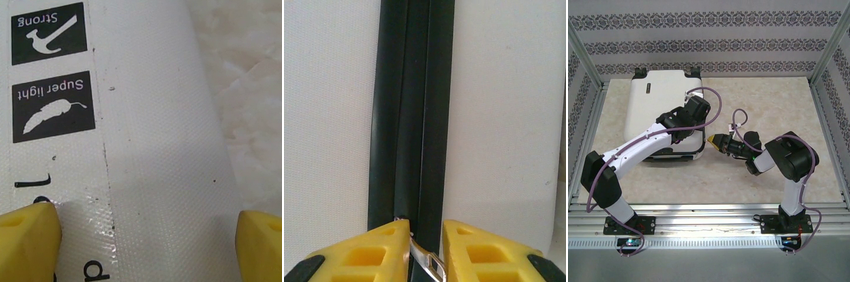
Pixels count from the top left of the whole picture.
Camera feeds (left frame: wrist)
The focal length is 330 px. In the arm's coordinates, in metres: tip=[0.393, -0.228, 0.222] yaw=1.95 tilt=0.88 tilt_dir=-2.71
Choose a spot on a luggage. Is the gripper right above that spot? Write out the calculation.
Luggage: pixel (133, 153)
Spot straight below the gripper: (150, 229)
Offset right in the picture ≈ -0.006 m
Offset up in the picture ≈ 0.025 m
Picture right, in the arm's axes = (cos(yaw), sin(yaw)) = (cos(1.95), sin(1.95)) = (-0.370, 0.929)
Picture up, in the arm's axes = (-sin(yaw), cos(yaw)) = (-0.929, -0.370)
Move = offset right × picture right + offset up × picture up = -0.006 × (-0.370, 0.929) + 0.025 × (-0.929, -0.370) = (-0.021, -0.015) m
New position = tip + move = (0.393, -0.228) + (-0.021, -0.015) = (0.372, -0.243) m
Length of the move = √((-0.021)² + (-0.015)²) = 0.026 m
Lined up (within 0.02 m)? 0.026 ≥ 0.02, so no
